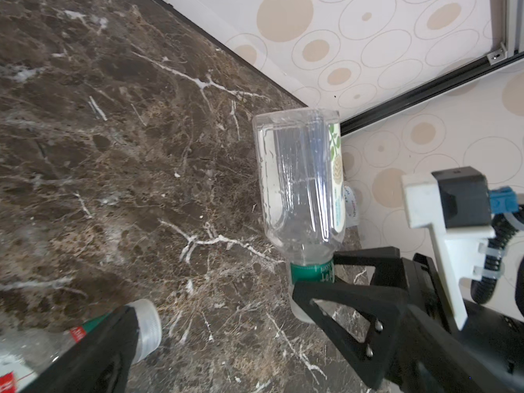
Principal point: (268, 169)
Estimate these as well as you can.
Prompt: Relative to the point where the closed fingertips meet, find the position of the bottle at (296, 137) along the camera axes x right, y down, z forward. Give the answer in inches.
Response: (0.8, -2.9, 3.3)

